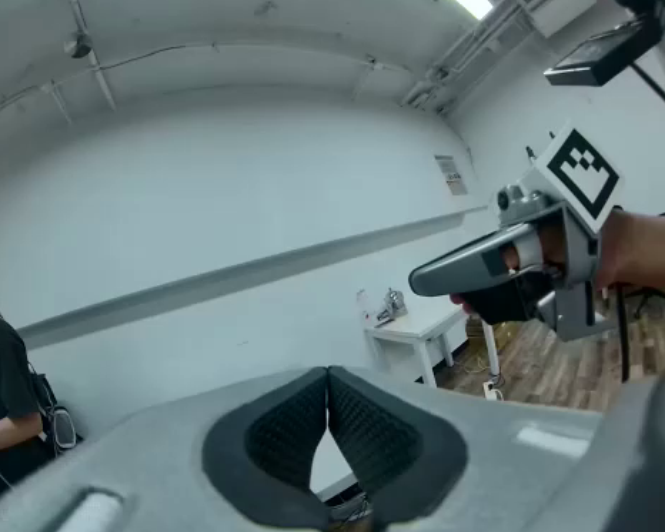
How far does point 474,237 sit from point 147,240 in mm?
3343

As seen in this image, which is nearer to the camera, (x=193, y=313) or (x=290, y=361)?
(x=193, y=313)

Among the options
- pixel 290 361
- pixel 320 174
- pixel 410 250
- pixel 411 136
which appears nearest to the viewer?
pixel 290 361

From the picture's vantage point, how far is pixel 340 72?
1.730 metres

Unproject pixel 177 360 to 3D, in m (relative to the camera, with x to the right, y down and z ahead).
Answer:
(-0.966, 0.594, 1.105)

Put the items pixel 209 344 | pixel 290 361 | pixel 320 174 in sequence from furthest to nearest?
pixel 320 174 → pixel 290 361 → pixel 209 344

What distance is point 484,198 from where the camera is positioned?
2.656 metres

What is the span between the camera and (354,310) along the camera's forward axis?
64.95 inches

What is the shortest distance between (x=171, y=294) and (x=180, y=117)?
136.4 cm

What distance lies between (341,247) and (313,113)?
1309 millimetres

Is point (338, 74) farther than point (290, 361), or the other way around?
point (338, 74)

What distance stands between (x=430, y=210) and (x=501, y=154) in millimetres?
1678

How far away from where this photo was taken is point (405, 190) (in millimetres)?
1979

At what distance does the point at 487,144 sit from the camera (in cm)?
246.6

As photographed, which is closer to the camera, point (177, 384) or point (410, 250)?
point (177, 384)

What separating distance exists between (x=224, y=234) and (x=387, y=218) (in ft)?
4.212

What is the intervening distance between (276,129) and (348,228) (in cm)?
103.7

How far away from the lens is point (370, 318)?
1641 millimetres

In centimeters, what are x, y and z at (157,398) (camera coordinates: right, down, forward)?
(-109.4, 84.1, 99.3)

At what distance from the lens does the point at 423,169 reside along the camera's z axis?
218.8cm

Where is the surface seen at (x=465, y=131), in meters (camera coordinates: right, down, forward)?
(2.048, -2.049, 2.675)

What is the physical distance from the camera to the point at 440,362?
1898 mm

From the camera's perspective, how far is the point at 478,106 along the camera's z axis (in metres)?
2.337
